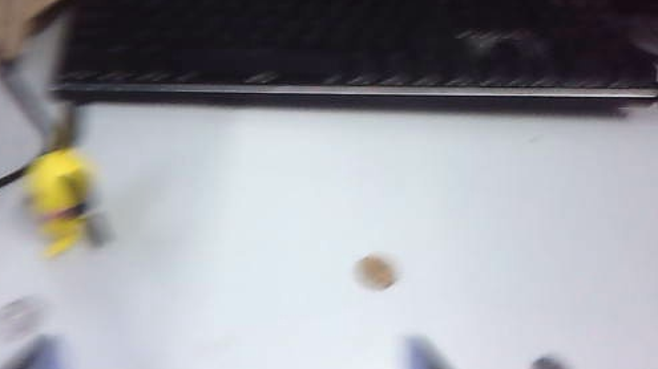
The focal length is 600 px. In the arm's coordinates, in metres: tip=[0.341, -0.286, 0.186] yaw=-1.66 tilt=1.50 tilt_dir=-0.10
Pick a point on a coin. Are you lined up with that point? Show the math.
Coin: at (376, 272)
Going straight down, the gripper lands: below the image
Gap right in the image ≈ 0.074 m
Gap up in the image ≈ 0.158 m
Image right, in the arm's axes = (cos(yaw), sin(yaw)) = (cos(-1.66), sin(-1.66)) = (-0.089, -0.996)
Image up, in the arm's axes = (-sin(yaw), cos(yaw)) = (0.996, -0.089)
Move = gap right × image right + gap up × image up = 0.074 × (-0.089, -0.996) + 0.158 × (0.996, -0.089) = (0.151, -0.088) m
Target = tip + move = (0.341, -0.286) + (0.151, -0.088) = (0.492, -0.374) m
Length of the move = √(0.151² + (-0.088)²) = 0.175 m
Lined up (within 0.02 m)? 0.175 ≥ 0.02, so no
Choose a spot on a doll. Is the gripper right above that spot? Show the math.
Doll: at (63, 197)
Going straight down, the gripper lands: below the image
Gap right in the image ≈ -0.080 m
Gap up in the image ≈ 0.147 m
Image right, in the arm's axes = (cos(yaw), sin(yaw)) = (cos(-1.66), sin(-1.66)) = (-0.089, -0.996)
Image up, in the arm's axes = (-sin(yaw), cos(yaw)) = (0.996, -0.089)
Move = gap right × image right + gap up × image up = -0.080 × (-0.089, -0.996) + 0.147 × (0.996, -0.089) = (0.154, 0.067) m
Target = tip + move = (0.341, -0.286) + (0.154, 0.067) = (0.495, -0.219) m
Length of the move = √(0.154² + 0.067²) = 0.168 m
Lined up (within 0.02 m)? 0.168 ≥ 0.02, so no
